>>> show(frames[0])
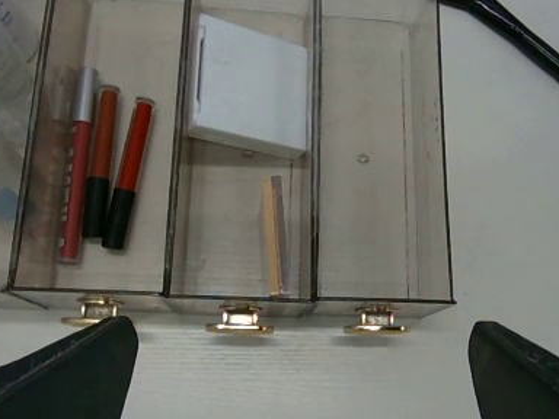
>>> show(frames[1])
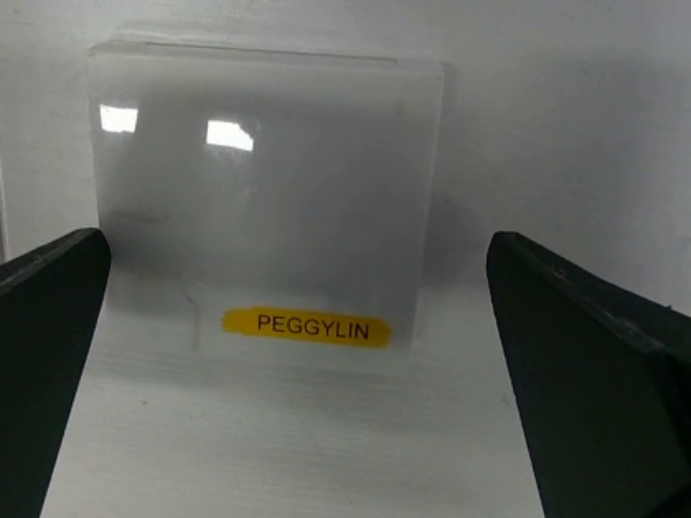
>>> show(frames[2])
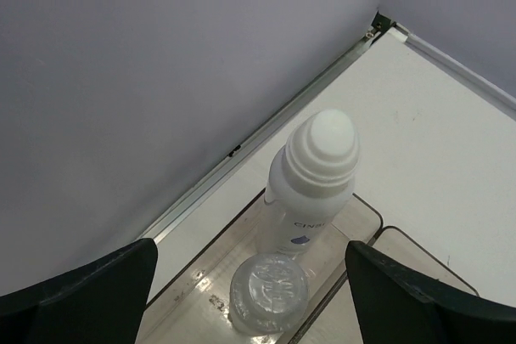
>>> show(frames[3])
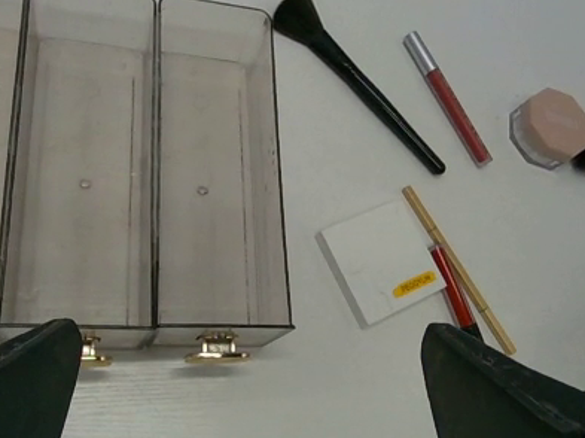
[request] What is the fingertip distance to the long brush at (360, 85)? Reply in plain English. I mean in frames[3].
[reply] The long brush at (360, 85) sits 362mm from the gripper's fingertips.
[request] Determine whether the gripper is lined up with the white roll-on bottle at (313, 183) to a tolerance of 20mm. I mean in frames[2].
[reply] No.
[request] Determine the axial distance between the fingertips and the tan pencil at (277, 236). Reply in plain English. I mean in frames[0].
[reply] The axial distance from the jaws to the tan pencil at (277, 236) is 126mm.
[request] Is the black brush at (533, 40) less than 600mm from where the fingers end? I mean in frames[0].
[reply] Yes.
